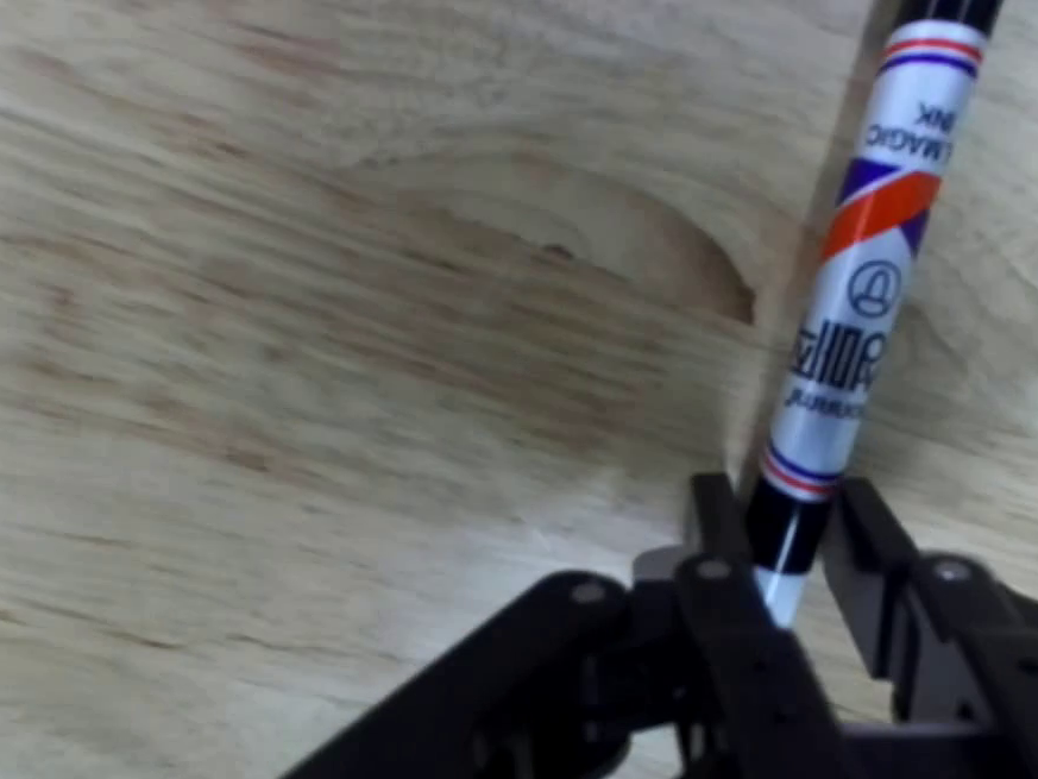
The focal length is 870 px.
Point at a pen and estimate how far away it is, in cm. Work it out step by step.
Pixel: (862, 262)
Opposite edges: (812, 287), (896, 315)
Apparent span = sqrt((896 - 812)**2 + (315 - 287)**2) = 89 px
Physical span ~ 1.5 cm
Depth = focal length * physical span / apparent span = 870 * 1.5 / 89 = 14.7 cm
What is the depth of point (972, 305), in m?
0.163
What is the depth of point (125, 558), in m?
0.165
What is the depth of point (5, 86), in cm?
13.8
